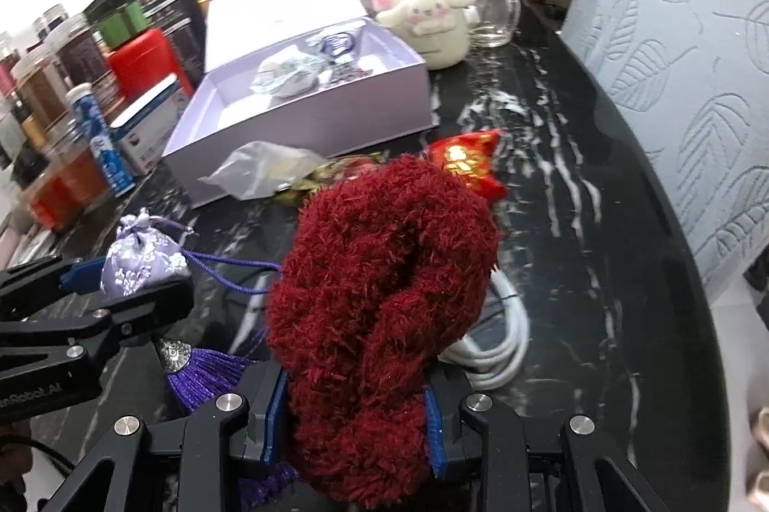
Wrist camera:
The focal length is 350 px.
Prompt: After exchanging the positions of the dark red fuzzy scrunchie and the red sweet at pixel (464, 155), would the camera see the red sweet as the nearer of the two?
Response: Yes

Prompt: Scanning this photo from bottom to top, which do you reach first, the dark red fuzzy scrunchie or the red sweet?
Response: The dark red fuzzy scrunchie

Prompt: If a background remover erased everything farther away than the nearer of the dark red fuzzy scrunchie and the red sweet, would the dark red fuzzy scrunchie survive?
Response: Yes

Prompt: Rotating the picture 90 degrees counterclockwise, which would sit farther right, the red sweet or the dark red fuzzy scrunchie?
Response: The dark red fuzzy scrunchie

